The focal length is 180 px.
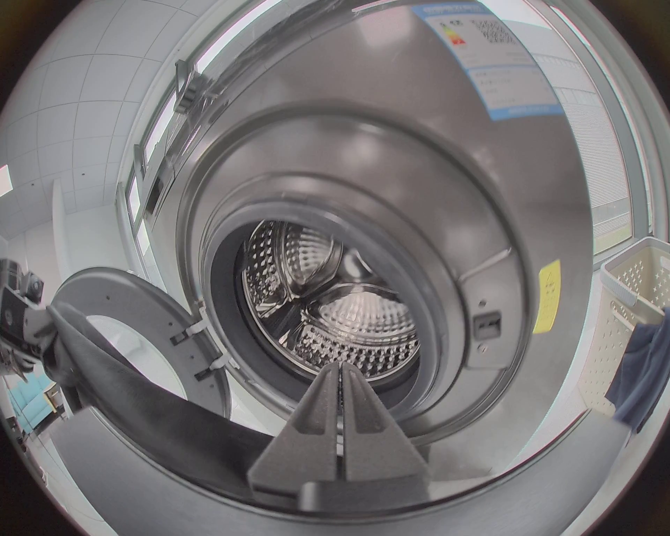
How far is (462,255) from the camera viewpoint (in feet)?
0.346

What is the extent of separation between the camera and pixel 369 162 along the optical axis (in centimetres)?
10.9

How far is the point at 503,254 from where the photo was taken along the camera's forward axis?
9.1 cm

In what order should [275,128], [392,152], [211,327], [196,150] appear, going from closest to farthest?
[392,152] → [275,128] → [196,150] → [211,327]

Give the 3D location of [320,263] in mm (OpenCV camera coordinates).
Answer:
(-40, -9, 491)

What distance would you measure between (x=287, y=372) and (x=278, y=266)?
32.8cm

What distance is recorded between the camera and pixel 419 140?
0.293ft

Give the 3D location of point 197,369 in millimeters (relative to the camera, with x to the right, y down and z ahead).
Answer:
(-240, 179, 242)

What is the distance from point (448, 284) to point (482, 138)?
97mm

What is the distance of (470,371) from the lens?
124mm

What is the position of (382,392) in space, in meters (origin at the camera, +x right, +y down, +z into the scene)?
(0.070, 0.187, 0.234)

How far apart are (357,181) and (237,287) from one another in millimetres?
273

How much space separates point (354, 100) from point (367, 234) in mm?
92

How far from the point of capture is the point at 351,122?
0.100 m

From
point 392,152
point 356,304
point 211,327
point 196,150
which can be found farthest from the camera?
point 356,304

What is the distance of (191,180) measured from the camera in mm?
175

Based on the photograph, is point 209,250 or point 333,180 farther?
point 209,250

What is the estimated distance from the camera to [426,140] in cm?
8.7

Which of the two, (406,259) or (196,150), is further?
(196,150)

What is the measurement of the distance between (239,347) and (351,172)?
315mm

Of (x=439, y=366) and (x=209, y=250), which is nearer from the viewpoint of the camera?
(x=439, y=366)

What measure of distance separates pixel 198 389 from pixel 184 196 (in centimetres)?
32.1

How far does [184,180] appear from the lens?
0.178 metres
